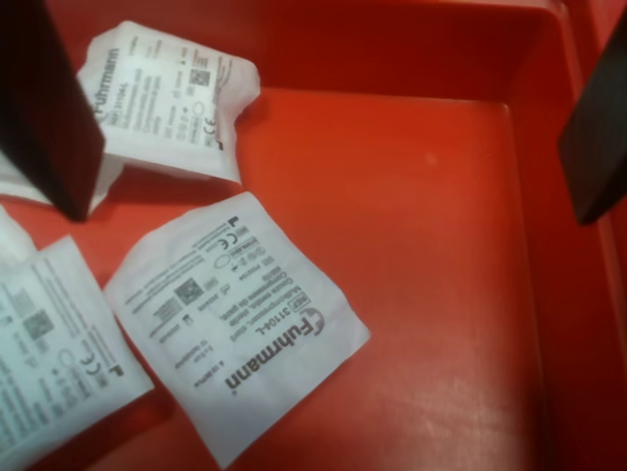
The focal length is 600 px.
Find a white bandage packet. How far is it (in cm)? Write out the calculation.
Location: (238, 323)
Edge pixels: (151, 232), (299, 399)
Size in the image = sqrt((299 - 151)^2 + (399 - 232)^2) = 223 px
Physical size: about 8.7 cm
Distance from the camera = focal length * physical size / size in the image = 600 * 8.7 / 223 = 23.4 cm
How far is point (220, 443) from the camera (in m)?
0.200
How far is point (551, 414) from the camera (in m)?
0.234
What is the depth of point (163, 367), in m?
0.213
